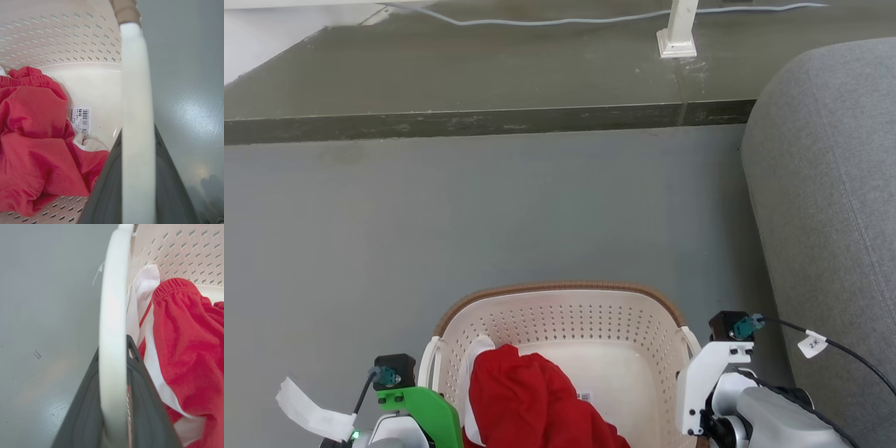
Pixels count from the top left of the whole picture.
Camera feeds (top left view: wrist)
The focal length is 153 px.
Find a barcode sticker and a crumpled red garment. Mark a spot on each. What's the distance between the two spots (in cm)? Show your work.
Barcode sticker: at (82, 119), depth ≈ 22.9 cm
Crumpled red garment: at (14, 137), depth ≈ 14.7 cm
Difference in the image plane ≈ 4.2 cm
Depth difference = 22.9 - 14.7 = 8.2 cm
Total distance = sqrt(difference in the image plane^2 + depth difference^2) = sqrt(4.2^2 + 8.2^2) = 9.2 cm
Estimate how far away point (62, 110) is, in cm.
20.1
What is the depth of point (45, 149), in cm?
15.5
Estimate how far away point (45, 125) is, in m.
0.172
